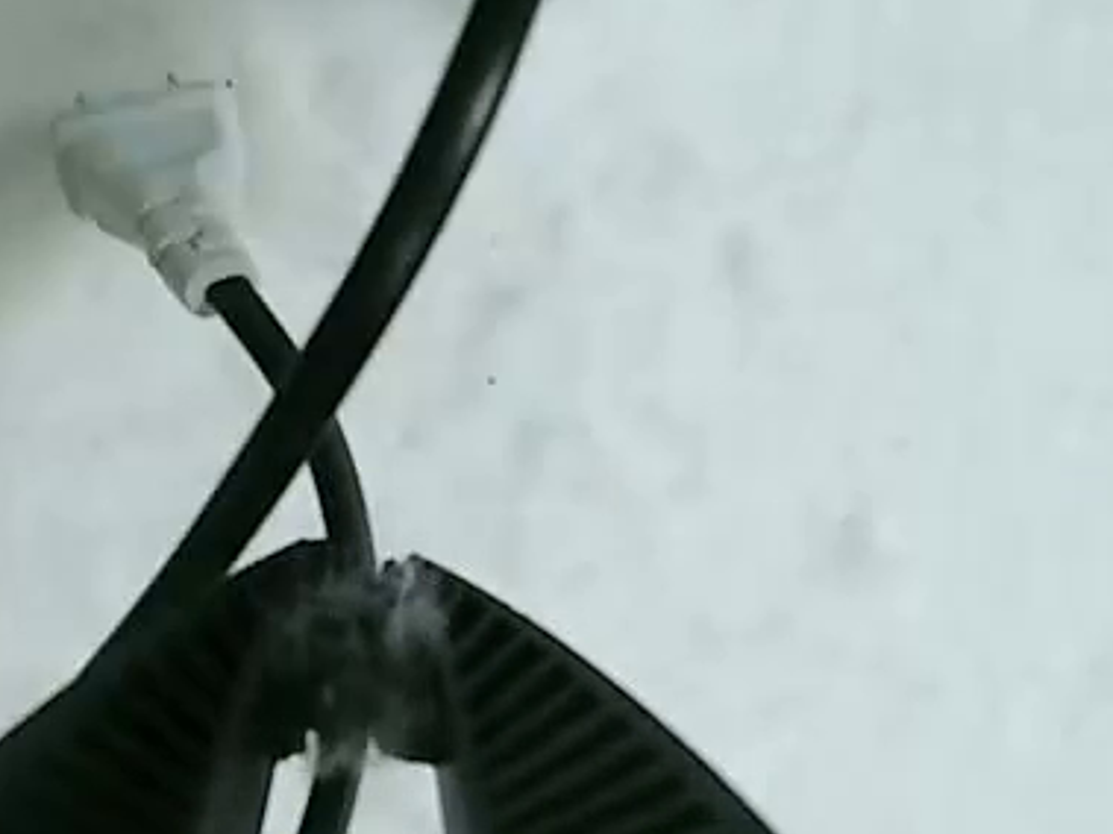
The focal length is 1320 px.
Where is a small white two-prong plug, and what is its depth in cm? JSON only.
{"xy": [154, 168], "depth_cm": 18.5}
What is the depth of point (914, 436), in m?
0.207
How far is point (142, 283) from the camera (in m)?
0.190
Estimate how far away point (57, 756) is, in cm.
10.2
